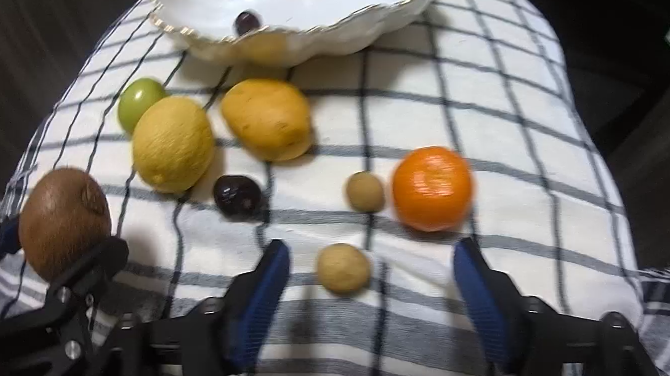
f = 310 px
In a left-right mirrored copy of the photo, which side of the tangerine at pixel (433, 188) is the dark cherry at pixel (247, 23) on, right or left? right
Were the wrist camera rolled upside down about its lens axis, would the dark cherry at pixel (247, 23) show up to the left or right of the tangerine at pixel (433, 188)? right
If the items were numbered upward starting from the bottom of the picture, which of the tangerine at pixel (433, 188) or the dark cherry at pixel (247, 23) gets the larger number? the dark cherry
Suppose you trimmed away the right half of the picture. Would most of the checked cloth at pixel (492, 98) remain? no
